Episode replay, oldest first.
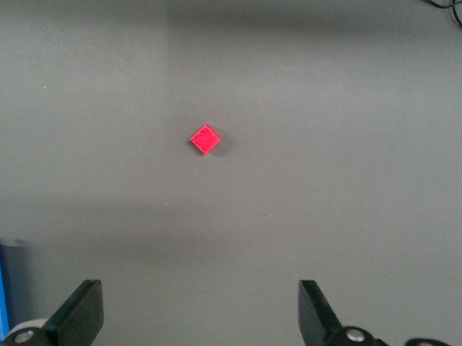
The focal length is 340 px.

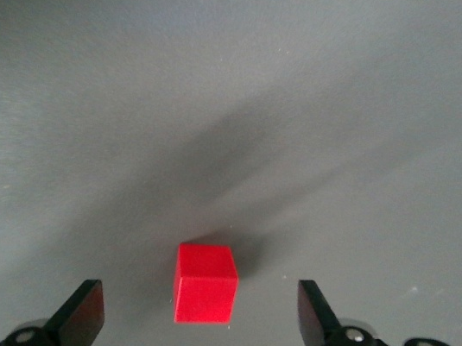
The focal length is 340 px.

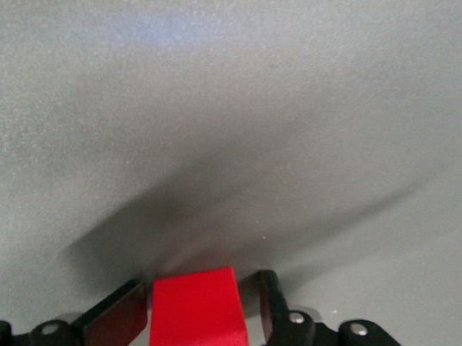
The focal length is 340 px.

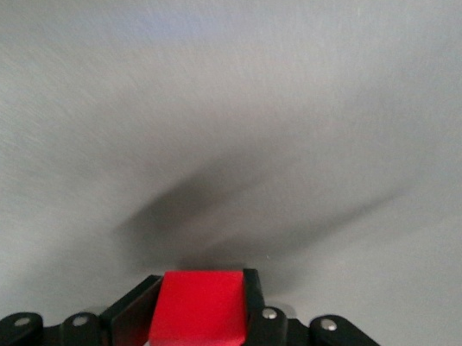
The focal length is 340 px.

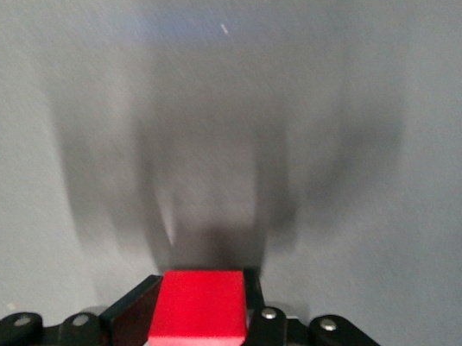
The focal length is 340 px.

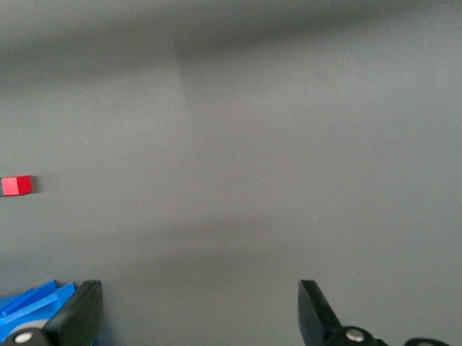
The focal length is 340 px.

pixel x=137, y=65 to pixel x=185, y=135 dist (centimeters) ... 15.6
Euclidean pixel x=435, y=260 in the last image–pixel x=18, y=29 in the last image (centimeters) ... 87.6
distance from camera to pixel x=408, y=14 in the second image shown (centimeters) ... 19.4
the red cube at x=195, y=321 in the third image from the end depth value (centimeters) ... 12.2
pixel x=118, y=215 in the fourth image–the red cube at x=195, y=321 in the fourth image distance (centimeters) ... 5.8
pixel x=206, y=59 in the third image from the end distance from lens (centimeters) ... 13.3
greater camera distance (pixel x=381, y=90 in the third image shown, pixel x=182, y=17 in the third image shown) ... pixel x=381, y=90 in the third image shown
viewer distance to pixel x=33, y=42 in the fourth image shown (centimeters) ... 12.0
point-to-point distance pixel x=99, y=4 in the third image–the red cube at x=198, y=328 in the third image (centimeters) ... 11.3
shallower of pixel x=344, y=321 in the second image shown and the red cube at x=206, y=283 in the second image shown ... red cube at x=206, y=283 in the second image shown
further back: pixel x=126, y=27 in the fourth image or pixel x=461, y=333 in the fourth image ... pixel x=461, y=333 in the fourth image
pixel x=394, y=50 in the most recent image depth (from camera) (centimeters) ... 54.8
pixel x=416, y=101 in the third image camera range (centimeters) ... 13.2
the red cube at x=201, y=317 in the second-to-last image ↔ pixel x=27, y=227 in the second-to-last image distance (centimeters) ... 8.6
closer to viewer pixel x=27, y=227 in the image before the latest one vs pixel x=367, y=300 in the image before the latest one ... pixel x=27, y=227 in the image before the latest one
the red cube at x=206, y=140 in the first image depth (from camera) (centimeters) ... 56.9
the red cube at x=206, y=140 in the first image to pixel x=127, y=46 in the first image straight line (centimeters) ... 20.6
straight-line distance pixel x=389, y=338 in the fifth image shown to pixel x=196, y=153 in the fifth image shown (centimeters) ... 14.1
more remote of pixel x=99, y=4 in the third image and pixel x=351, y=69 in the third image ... pixel x=351, y=69 in the third image
